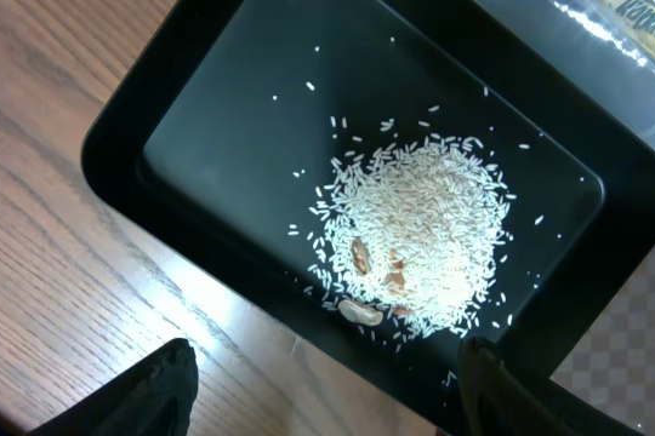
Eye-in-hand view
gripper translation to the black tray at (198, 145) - 7.3 centimeters to the left; 1.0 centimeters up; 15.3 centimeters forward.
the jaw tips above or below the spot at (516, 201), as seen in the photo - Below.
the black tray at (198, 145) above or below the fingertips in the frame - Above.
